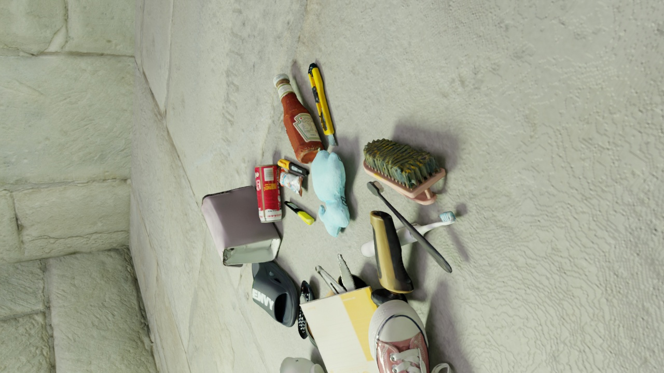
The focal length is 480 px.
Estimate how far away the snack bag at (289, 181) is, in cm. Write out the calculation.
Edges: (280, 168), (301, 195)
Real size across the view: about 7.6 cm
Size in pixels = sqrt((301 - 280)^2 + (195 - 168)^2) = 34 px
Distance from the camera = focal length * real size / size in pixels = 480 * 7.6 / 34 = 107.3 cm
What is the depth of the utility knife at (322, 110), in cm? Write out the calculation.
Edges: (311, 63), (332, 146)
Real size across the view: about 16.4 cm
Size in pixels = sqrt((332 - 311)^2 + (146 - 63)^2) = 86 px
Distance from the camera = focal length * real size / size in pixels = 480 * 16.4 / 86 = 91.5 cm
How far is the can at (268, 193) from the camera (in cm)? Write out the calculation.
Edges: (266, 165), (271, 222)
Real size across the view: about 13.4 cm
Size in pixels = sqrt((271 - 266)^2 + (222 - 165)^2) = 57 px
Distance from the camera = focal length * real size / size in pixels = 480 * 13.4 / 57 = 112.8 cm
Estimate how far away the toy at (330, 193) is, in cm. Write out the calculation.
Edges: (322, 149), (336, 237)
Real size across the view: about 16.4 cm
Size in pixels = sqrt((336 - 322)^2 + (237 - 149)^2) = 89 px
Distance from the camera = focal length * real size / size in pixels = 480 * 16.4 / 89 = 88.4 cm
